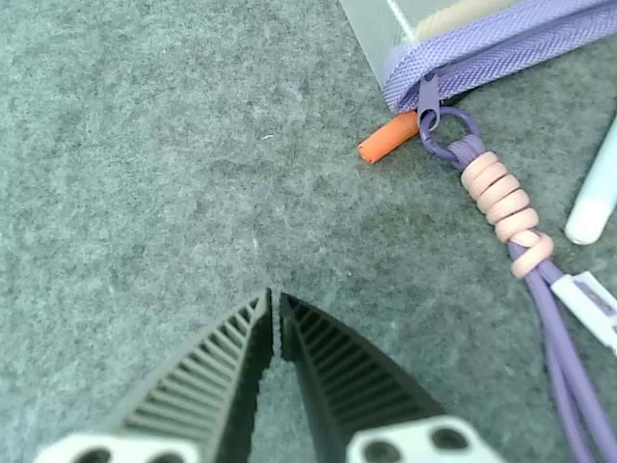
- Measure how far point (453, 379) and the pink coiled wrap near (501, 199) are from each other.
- My estimate is 3 inches.
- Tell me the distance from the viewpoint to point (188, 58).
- About 8 inches from the camera.
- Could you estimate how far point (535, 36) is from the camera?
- It's about 7 inches away.
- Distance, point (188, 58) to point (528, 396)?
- Around 7 inches.
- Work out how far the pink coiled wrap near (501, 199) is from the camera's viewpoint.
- It's 6 inches away.
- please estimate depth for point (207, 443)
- That's 3 inches.
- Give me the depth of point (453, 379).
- Roughly 6 inches from the viewpoint.
